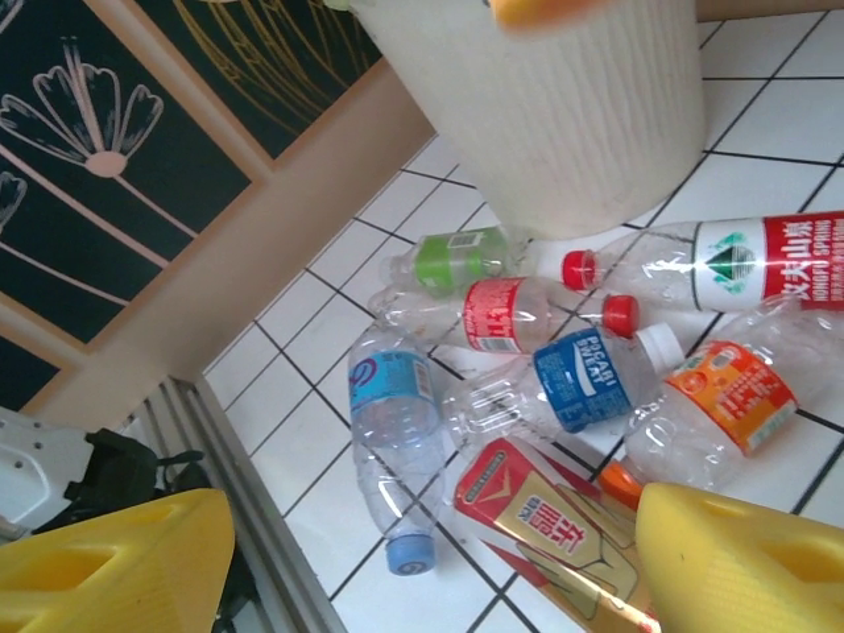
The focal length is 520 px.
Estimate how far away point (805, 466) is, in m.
0.289
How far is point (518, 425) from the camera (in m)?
0.342
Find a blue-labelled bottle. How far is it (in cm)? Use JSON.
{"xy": [397, 438], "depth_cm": 37.4}
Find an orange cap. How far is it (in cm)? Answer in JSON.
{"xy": [620, 484], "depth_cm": 30.0}
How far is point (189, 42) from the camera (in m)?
0.628
